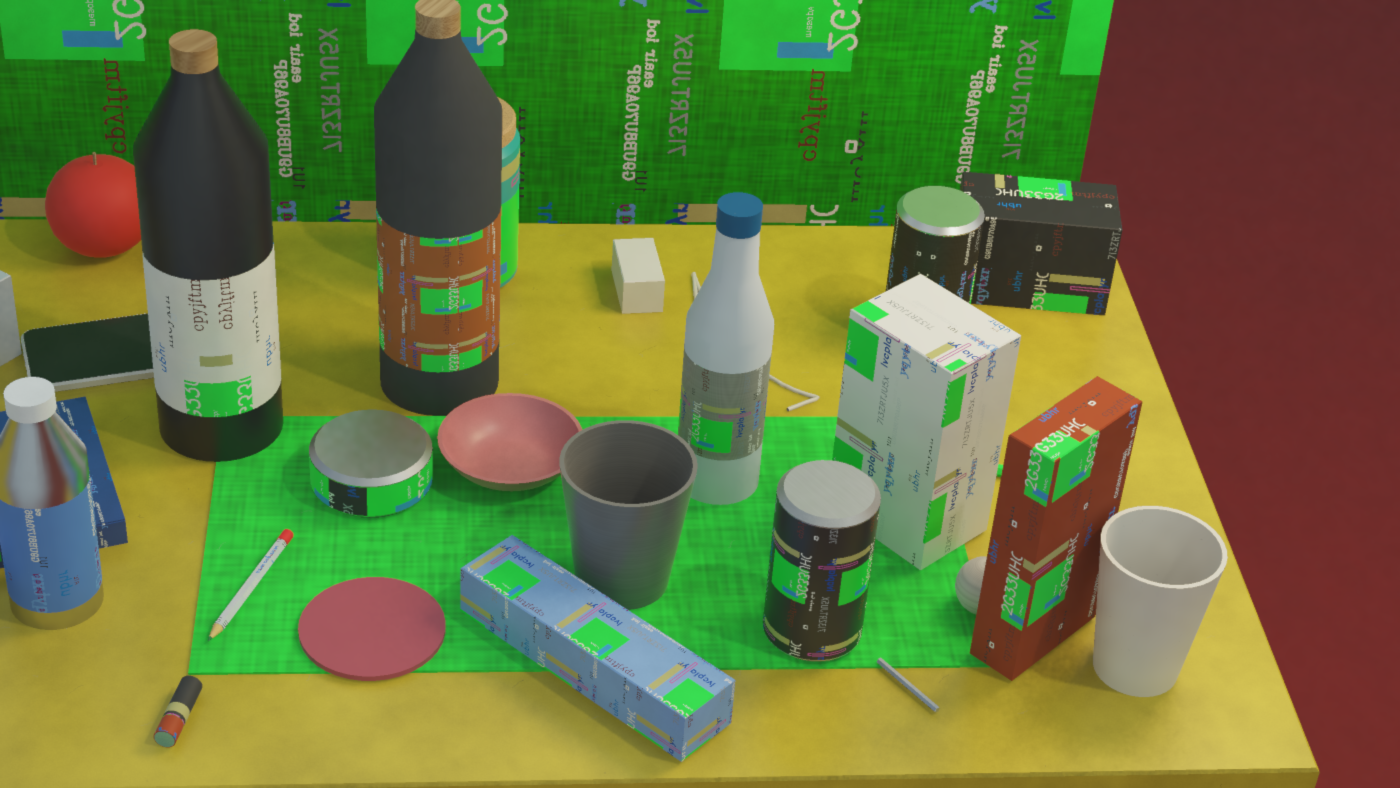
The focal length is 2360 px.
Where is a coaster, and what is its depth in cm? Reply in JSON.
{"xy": [371, 628], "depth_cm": 153.5}
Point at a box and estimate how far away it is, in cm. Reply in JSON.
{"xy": [638, 275], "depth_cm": 183.5}
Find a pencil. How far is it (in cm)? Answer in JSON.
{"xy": [251, 582], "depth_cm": 155.8}
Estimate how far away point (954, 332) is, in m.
1.55
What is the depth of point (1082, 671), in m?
1.55
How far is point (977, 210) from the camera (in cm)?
177.0
